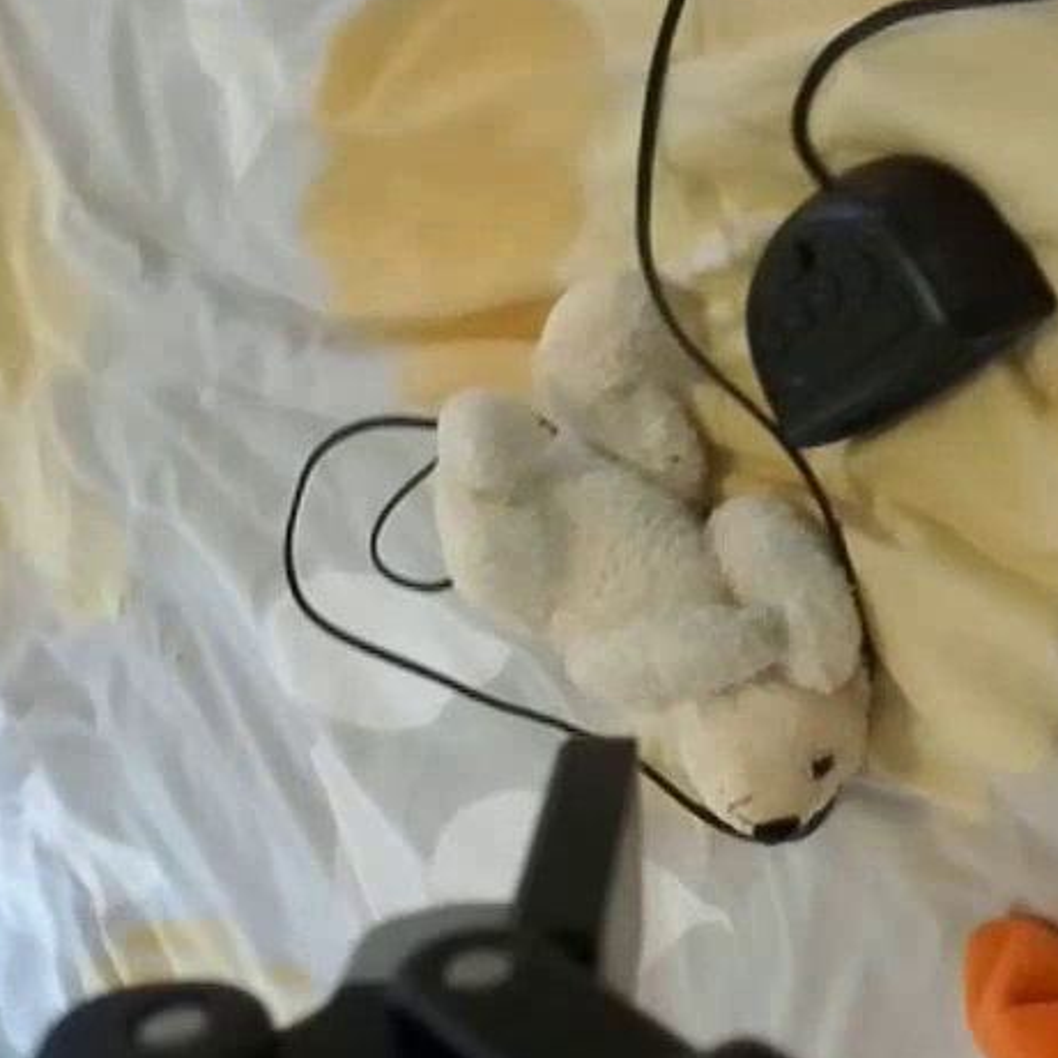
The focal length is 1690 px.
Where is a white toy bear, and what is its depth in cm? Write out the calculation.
Pixel: (686, 603)
Edges: (526, 403), (823, 810)
Span in the image = sqrt((823 - 526)^2 + (810 - 403)^2) = 504 px
True span ≈ 16.3 cm
Distance from the camera = focal length * true span / span in the image = 1690 * 16.3 / 504 = 54.7 cm
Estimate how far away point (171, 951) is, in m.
1.071
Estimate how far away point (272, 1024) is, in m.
0.109
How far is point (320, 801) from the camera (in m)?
0.863
